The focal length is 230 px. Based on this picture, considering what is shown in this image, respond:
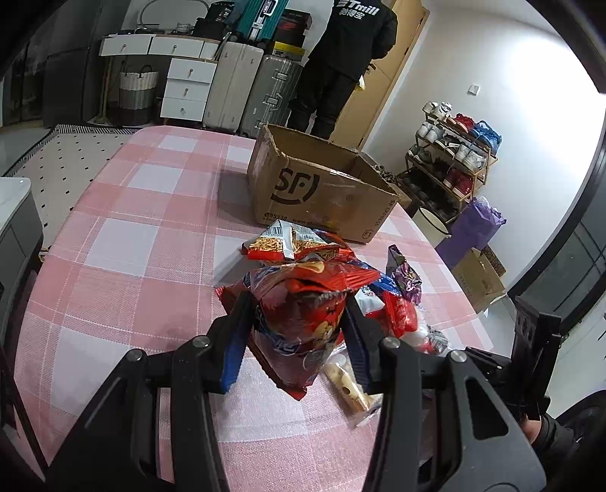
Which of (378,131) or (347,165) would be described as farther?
(378,131)

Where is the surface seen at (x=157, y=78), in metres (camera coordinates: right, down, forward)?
(-1.318, -1.527, 1.474)

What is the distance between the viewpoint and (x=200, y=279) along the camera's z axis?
0.213 meters

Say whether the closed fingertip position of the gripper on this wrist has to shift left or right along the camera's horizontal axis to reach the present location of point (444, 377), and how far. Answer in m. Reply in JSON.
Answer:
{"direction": "right", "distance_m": 0.052}

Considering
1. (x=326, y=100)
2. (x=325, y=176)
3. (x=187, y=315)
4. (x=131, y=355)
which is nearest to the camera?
(x=131, y=355)

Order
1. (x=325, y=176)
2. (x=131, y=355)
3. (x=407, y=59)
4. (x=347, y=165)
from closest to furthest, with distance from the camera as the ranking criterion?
(x=131, y=355), (x=325, y=176), (x=347, y=165), (x=407, y=59)

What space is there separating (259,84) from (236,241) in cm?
208.1

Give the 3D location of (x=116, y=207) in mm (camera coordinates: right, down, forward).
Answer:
(-230, -42, 227)

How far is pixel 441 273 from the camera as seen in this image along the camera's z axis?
1.432 feet

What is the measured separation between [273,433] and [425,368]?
0.133 m

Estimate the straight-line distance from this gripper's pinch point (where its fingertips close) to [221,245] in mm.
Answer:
158

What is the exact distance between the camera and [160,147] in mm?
377

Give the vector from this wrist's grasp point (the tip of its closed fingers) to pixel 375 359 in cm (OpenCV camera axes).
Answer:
(2.8, 0.8, -5.8)

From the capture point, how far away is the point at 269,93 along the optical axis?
183.6 centimetres

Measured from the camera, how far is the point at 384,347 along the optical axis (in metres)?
0.074

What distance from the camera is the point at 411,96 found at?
2324 millimetres

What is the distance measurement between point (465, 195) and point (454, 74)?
5.172ft

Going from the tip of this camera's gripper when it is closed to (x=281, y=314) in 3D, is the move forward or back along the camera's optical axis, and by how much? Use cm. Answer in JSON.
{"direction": "back", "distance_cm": 3.5}

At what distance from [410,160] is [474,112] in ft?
3.096

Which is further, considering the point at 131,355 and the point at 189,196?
the point at 189,196

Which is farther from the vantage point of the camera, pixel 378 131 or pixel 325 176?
pixel 378 131

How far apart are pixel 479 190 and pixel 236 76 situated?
2.444 meters

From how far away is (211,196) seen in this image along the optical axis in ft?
1.053

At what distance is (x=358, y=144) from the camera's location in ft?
9.763

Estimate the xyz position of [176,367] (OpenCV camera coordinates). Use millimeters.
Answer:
(-40, 42, 61)

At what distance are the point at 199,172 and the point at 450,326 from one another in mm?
501

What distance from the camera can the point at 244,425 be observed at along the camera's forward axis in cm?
12.7
